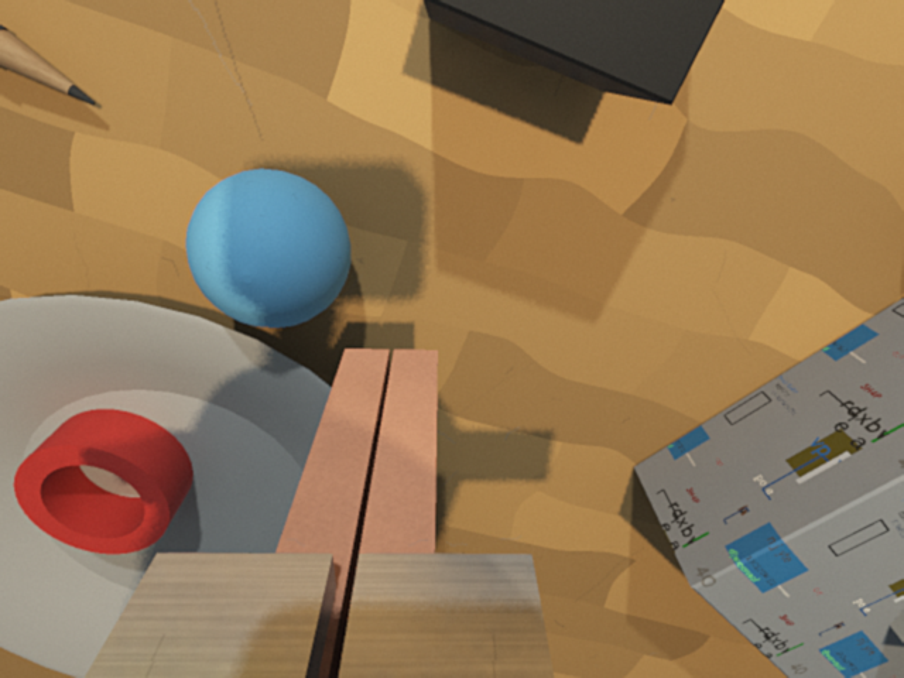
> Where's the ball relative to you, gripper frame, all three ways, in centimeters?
left by 2.7, then up by 2.9, then forward by 1.4
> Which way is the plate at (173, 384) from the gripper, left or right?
left
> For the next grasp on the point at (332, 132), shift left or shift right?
left
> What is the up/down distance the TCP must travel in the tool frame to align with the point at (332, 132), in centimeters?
up by 4.9
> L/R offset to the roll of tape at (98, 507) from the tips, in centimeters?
left by 11.1
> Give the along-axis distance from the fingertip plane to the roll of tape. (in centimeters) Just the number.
4.1
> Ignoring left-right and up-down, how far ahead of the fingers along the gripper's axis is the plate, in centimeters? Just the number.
4.6
